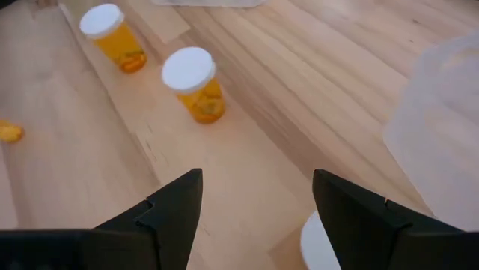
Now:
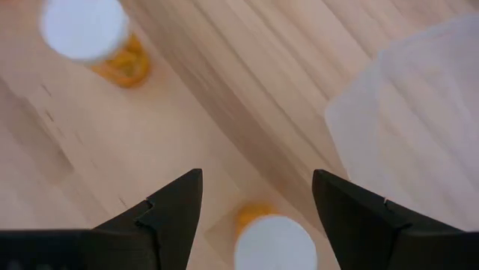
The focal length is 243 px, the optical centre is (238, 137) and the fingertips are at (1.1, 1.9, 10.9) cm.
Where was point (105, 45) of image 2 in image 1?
[197, 81]
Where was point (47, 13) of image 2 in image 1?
[167, 61]
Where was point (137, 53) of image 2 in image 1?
[217, 94]
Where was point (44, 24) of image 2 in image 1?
[163, 69]
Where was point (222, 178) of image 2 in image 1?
[286, 199]
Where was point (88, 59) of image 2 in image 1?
[183, 89]
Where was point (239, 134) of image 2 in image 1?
[302, 160]
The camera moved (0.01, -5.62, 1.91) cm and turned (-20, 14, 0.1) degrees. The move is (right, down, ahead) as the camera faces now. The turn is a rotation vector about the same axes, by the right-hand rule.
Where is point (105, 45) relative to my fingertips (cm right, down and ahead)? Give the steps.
Match in image 1: (197, 81)
Lens distortion: small
Without the rotation = (197, 81) rotated by (20, -14, -0.1) degrees = (118, -31)
Disparity in y = -31 - 45 = -76 px
Pixels from centre = -31 - 137 = -168 px
Depth = (focal length × move down - pixels from centre × move ahead) / disparity = (243 × (-5.62) - (-168) × 1.91) / (-76) = (-1365.66 - (-320.88)) / (-76) = -1044.78 / (-76) = 13.7 cm
Right of the camera = (x - centre x) × depth / focal length = (105 - 238) × 13.7 / 243 = -7.5 cm
Down from the camera = (y - centre y) × depth / focal length = (45 - 137) × 13.7 / 243 = -5.2 cm
From the fingertips = (right, down, depth) - fingertips = (-7.5, -5.2, 13.7) - (1.1, 1.9, 10.9) = (-8.6, -7.1, 2.8) cm
Between the fingers? no
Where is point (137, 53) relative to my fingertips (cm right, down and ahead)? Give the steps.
Match in image 1: (217, 94)
Lens distortion: small
Without the rotation = (217, 94) rotated by (20, -14, -0.1) degrees = (146, -10)
Disparity in y = -10 - 53 = -63 px
Pixels from centre = -10 - 137 = -147 px
Depth = (focal length × move down - pixels from centre × move ahead) / disparity = (243 × (-5.62) - (-147) × 1.91) / (-63) = (-1365.66 - (-280.77)) / (-63) = -1084.89 / (-63) = 17.2 cm
Right of the camera = (x - centre x) × depth / focal length = (137 - 238) × 17.2 / 243 = -7.1 cm
Down from the camera = (y - centre y) × depth / focal length = (53 - 137) × 17.2 / 243 = -5.9 cm
From the fingertips = (right, down, depth) - fingertips = (-7.1, -5.9, 17.2) - (1.1, 1.9, 10.9) = (-8.2, -7.8, 6.3) cm
Between the fingers? no
